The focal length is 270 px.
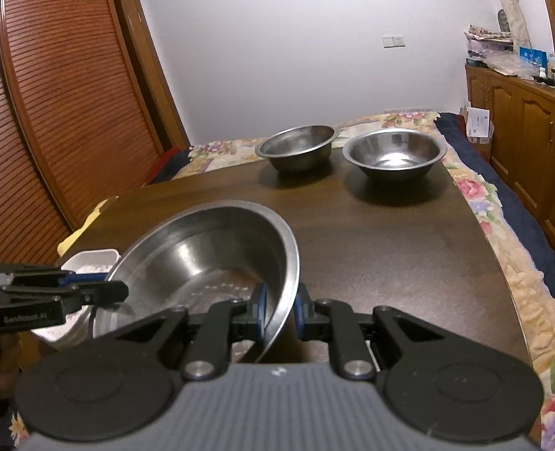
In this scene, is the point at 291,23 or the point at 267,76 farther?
the point at 267,76

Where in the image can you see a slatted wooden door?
(53, 107)

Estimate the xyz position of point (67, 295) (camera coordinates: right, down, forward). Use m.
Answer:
(-0.155, 0.052, 0.150)

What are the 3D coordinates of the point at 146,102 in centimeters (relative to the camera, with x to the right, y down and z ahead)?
(-73.1, -68.5, 126.6)

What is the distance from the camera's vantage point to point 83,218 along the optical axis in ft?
3.021

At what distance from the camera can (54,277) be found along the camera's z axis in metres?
0.180

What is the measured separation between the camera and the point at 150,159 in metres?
1.341

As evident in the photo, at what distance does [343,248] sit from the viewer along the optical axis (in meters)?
0.250

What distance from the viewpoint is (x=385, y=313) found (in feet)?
0.298

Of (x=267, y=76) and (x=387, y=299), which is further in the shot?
(x=267, y=76)

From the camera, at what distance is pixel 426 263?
0.204 m

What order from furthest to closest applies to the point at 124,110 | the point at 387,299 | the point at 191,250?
the point at 124,110 → the point at 191,250 → the point at 387,299

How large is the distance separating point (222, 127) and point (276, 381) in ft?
8.340

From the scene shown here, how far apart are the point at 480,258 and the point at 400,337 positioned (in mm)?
180

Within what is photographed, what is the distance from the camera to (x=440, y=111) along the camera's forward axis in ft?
5.907

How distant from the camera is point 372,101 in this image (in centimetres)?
193.2

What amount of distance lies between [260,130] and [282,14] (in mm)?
1059

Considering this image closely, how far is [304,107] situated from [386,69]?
0.761 metres
